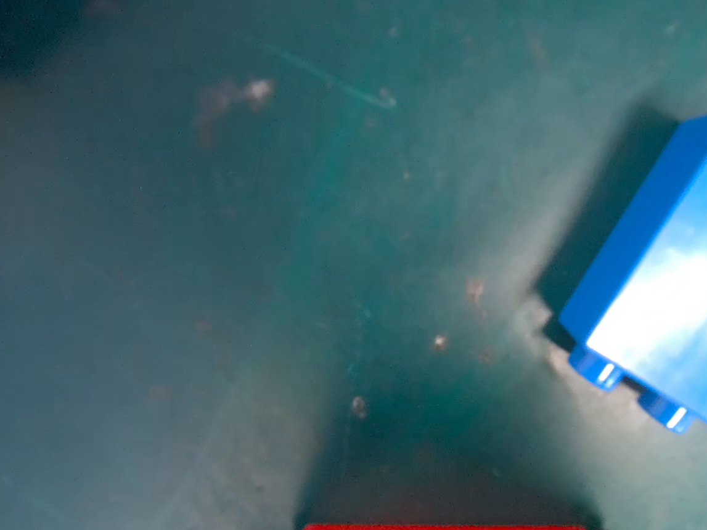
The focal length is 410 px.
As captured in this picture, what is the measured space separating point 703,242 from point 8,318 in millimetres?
129

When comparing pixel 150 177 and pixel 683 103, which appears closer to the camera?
pixel 683 103

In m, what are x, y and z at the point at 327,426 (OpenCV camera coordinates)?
(-0.005, 0.032, 0.088)

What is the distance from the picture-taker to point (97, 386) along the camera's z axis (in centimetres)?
9.8

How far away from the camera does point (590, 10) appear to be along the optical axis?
0.210 feet

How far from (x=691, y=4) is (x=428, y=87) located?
0.144 ft

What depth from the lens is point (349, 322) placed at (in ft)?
0.273

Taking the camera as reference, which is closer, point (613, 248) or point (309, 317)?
point (613, 248)

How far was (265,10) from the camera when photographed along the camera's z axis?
0.077m

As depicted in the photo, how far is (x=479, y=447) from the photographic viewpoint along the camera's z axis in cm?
8.1

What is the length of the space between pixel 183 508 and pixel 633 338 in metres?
0.101

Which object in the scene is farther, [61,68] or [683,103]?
[61,68]

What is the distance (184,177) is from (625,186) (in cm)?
7.9

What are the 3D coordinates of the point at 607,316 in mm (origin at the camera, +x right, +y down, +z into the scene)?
(40, 7, 58)

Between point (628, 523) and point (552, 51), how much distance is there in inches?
3.60

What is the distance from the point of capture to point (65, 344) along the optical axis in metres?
0.098

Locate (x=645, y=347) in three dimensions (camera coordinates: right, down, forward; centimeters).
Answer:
(4.6, 1.2, 5.7)

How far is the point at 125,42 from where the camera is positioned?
0.083 metres

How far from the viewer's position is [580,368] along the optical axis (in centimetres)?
6.4

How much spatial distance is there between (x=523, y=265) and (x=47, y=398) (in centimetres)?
10.2

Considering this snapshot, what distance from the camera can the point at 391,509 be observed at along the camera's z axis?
0.291ft
